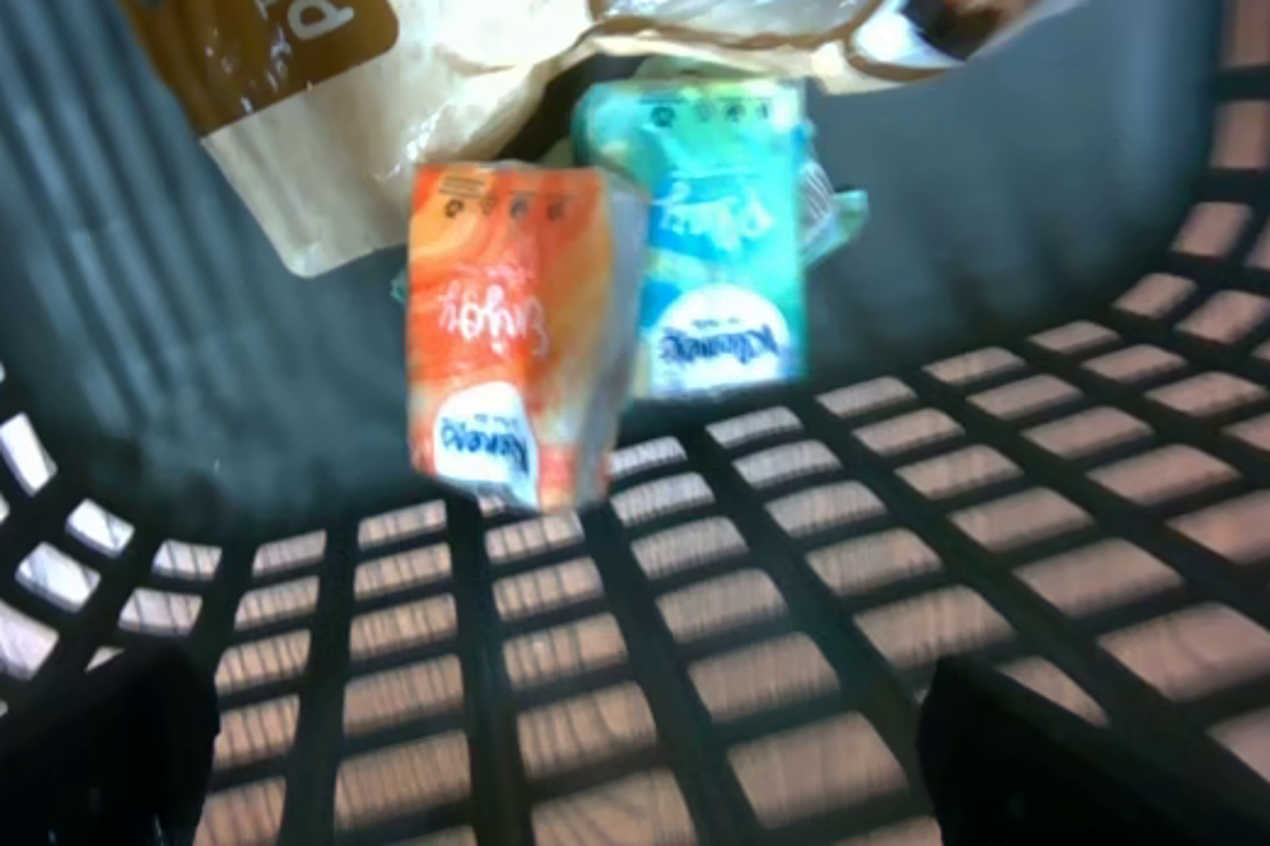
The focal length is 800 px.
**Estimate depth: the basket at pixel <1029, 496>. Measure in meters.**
Approximately 0.186 m.

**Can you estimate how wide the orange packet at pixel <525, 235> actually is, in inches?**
Around 2.1 in, I'd say.

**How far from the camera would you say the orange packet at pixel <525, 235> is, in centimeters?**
16.6 cm from the camera.

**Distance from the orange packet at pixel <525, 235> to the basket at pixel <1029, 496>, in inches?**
I'd say 5.2 in.

